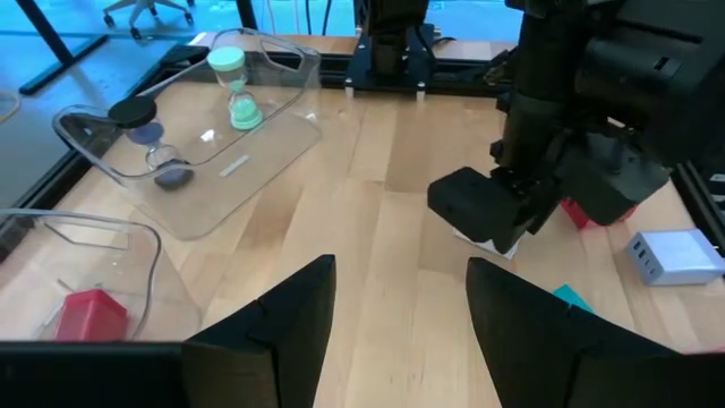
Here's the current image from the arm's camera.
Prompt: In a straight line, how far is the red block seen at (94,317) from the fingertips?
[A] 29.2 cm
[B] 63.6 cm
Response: [A]

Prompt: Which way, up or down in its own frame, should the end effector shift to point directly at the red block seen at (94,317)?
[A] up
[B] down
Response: [B]

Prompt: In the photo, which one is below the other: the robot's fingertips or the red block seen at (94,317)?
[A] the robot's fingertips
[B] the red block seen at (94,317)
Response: [B]

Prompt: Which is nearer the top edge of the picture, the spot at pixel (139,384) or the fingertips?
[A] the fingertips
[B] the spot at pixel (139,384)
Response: [A]

